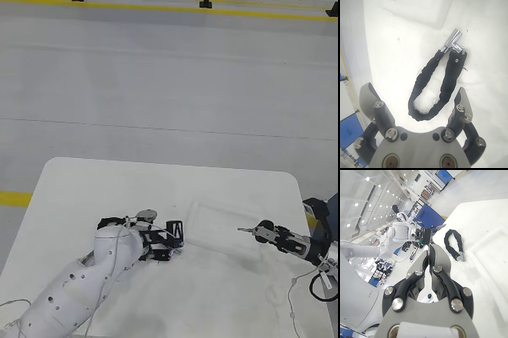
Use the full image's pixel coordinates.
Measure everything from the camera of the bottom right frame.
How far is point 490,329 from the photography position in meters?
0.207

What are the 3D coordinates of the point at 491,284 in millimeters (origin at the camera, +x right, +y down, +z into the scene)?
(215, 95, 230)

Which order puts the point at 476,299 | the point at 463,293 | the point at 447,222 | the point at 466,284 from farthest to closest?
1. the point at 447,222
2. the point at 466,284
3. the point at 476,299
4. the point at 463,293

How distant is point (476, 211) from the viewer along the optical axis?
0.442 meters

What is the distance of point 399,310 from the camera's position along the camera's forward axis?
58 millimetres

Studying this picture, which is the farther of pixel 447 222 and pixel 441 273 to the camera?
pixel 447 222

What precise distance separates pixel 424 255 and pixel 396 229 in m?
0.347

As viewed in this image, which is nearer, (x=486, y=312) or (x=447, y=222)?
(x=486, y=312)

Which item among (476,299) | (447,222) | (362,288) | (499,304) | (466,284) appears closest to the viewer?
(499,304)

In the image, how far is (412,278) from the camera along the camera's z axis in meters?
0.079

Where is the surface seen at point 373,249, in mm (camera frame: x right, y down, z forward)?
(-390, -35, 614)

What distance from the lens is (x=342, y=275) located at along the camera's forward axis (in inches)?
14.12

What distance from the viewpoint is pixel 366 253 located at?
606 millimetres

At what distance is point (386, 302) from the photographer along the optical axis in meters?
0.068

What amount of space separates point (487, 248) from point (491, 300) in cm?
19.1

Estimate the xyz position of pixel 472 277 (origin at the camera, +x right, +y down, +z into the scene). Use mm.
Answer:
(202, 94, 301)

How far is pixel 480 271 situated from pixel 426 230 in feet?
0.859

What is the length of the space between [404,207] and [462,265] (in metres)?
6.628

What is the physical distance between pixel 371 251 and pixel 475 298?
27.53 inches

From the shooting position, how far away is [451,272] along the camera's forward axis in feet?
1.300

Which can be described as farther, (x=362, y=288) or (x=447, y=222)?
(x=447, y=222)

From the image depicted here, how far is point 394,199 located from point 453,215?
6.846 m

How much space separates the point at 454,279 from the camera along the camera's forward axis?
36.9cm
